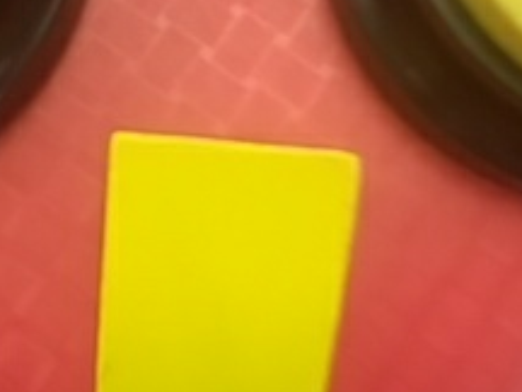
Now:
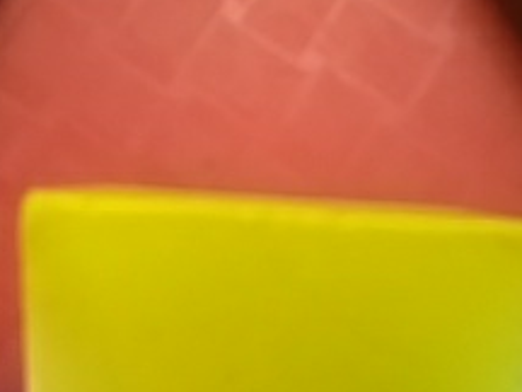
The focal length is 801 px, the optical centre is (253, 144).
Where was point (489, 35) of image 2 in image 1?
[350, 71]
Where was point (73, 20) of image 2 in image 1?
[114, 55]
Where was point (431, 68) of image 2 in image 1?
[317, 89]
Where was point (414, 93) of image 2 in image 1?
[307, 102]
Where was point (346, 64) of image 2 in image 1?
[270, 85]
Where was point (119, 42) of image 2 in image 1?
[141, 68]
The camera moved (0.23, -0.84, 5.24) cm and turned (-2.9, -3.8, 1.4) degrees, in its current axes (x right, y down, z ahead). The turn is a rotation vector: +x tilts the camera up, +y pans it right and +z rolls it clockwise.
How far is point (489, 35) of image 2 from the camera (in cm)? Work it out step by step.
In image 1: (350, 71)
Lens distortion: small
Without the rotation = (350, 71) rotated by (2.9, 3.8, -1.4) degrees = (403, 26)
Disparity in x = 403 - 489 = -86 px
Pixels from centre = 403 - 253 = 150 px
Depth = (focal length * move right - pixels from centre * move ahead) / disparity = (801 * 0.23 - 150 * 5.24) / (-86) = (184.23 - 786) / (-86) = -601.77 / (-86) = 7.0 cm
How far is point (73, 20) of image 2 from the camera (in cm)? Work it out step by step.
In image 1: (114, 55)
Lens distortion: small
Without the rotation = (114, 55) rotated by (2.9, 3.8, -1.4) degrees = (165, 17)
Disparity in x = 165 - 73 = 92 px
Pixels from centre = 165 - 253 = -88 px
Depth = (focal length * move right - pixels from centre * move ahead) / disparity = (801 * 0.23 - (-88) * 5.24) / 92 = (184.23 - (-461.12)) / 92 = 645.35 / 92 = 7.0 cm
